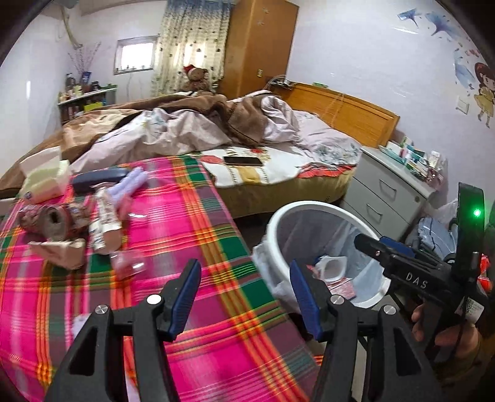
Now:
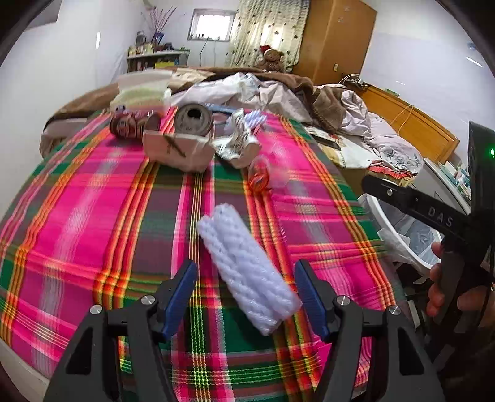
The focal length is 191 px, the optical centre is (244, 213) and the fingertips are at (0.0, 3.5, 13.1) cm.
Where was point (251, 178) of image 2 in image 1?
[115, 268]
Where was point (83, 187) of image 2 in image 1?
[13, 292]
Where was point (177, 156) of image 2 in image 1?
[56, 258]
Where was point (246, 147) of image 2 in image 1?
[104, 236]
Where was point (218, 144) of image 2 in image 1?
[94, 227]
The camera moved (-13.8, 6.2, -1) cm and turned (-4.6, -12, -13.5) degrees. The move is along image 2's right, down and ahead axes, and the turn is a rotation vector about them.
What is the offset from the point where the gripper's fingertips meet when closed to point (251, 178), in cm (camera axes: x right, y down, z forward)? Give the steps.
Same point in image 1: (115, 268)
Lens distortion: too large to triangulate
Depth ≈ 23.2 cm
Right of the camera ≈ 0.9 cm
Down from the camera ≈ -4.4 cm
Offset = (right, down, depth) − fingertips = (0.9, -4.4, 23.2) − (0.0, 3.5, 13.1) = (0.9, -7.9, 10.1) cm
If I closed now, would that point be between the fingertips? no
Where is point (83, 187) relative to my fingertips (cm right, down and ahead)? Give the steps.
Same point in image 1: (13, 292)
Lens distortion: too large to triangulate
Depth ≈ 18.3 cm
Right of the camera ≈ -21.2 cm
Down from the camera ≈ -3.4 cm
Offset = (right, down, depth) − fingertips = (-21.2, -3.4, 18.3) − (0.0, 3.5, 13.1) = (-21.2, -6.9, 5.2) cm
If I closed now, would that point be between the fingertips? no
